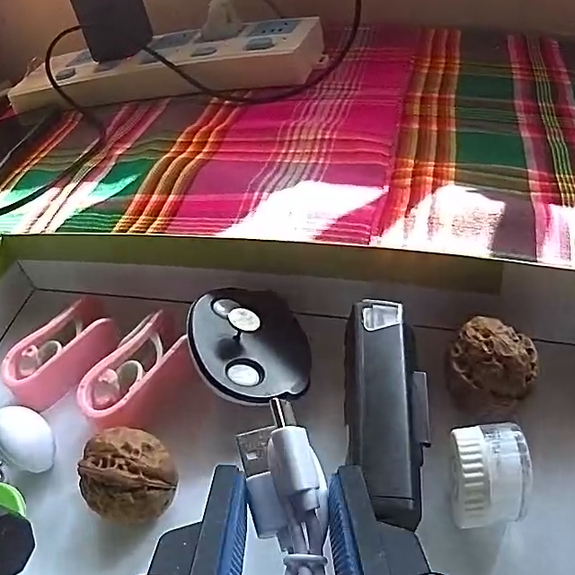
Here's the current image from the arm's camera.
### Reading the photo row by row from the top, which of the black round disc or the white egg-shaped hook would you reach first?
The black round disc

### If the image were flipped left-to-right, on which side of the white egg-shaped hook would the black round disc be, left or right?
Left

### Could a hand that only just wraps around the white egg-shaped hook manage to wrap around the black round disc?
No

### Which would hide a smaller part of the camera image when carried close to the lens, the black round disc or the white egg-shaped hook?
The white egg-shaped hook

### Taking x as the pixel column, increasing rightward, which object would argmax over x return: the white egg-shaped hook or the black round disc?
The black round disc

### If y coordinates were measured upward from the bottom edge of the photo, which of the white egg-shaped hook or the black round disc would have the smaller y?
The white egg-shaped hook

